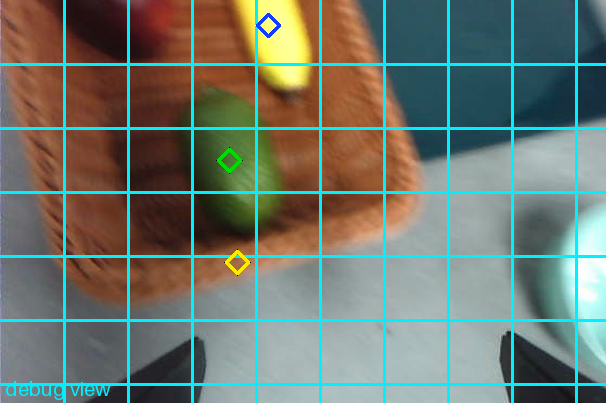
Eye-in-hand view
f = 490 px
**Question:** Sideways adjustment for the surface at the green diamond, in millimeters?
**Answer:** 68 millimeters left.

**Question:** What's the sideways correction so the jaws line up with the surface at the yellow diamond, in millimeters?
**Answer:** 60 millimeters left.

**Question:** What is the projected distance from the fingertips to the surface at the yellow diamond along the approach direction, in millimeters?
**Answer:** 123 millimeters.

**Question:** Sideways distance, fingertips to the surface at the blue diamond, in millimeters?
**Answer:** 55 millimeters left.

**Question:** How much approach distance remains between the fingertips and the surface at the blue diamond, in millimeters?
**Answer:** 228 millimeters.

